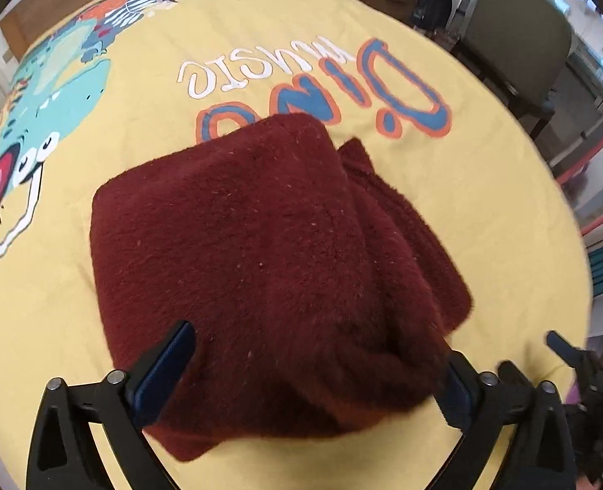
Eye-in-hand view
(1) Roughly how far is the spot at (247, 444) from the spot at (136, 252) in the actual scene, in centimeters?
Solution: I get 17.2 cm.
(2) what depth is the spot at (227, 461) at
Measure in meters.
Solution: 0.154 m.
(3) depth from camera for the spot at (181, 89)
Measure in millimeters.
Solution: The spot at (181, 89) sits about 274 mm away.
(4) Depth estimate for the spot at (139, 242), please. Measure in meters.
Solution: I'd say 0.128 m.
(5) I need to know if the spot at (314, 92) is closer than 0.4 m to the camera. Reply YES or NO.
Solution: YES
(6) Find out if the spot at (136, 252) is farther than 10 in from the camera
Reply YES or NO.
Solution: NO
